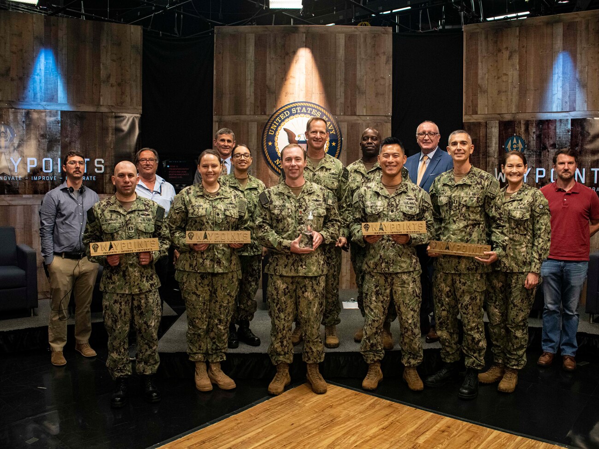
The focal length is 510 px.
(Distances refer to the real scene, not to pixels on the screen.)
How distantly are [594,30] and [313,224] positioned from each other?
483cm

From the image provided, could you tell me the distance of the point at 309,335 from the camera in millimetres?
3829

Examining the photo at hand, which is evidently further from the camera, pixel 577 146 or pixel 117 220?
pixel 577 146

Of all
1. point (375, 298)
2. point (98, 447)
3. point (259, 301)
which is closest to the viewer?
point (98, 447)

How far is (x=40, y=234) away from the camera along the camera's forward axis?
456 cm

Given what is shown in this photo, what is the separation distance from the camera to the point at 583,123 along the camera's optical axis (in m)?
6.21

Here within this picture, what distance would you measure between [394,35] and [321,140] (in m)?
3.27

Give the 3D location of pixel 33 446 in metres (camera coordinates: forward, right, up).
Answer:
(3.16, -1.65, -1.37)

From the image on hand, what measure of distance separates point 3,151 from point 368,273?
204 inches

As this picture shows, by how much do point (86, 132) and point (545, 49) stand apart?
599cm

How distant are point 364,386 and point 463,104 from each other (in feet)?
14.0

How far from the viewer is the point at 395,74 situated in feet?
22.5

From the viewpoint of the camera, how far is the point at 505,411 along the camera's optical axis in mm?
3663

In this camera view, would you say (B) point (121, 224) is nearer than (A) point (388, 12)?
Yes

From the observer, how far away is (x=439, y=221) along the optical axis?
13.3 feet

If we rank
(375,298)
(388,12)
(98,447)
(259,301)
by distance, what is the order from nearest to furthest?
(98,447)
(375,298)
(259,301)
(388,12)

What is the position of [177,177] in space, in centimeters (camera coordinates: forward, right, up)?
(738, -176, 67)

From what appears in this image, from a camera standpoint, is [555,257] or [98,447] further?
[555,257]

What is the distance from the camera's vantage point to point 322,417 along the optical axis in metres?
3.52

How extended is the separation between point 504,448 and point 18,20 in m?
7.08

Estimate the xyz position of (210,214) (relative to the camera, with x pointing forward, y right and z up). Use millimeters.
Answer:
(3807, -662, 76)

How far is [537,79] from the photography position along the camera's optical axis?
21.0 feet

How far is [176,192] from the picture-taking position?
808 cm
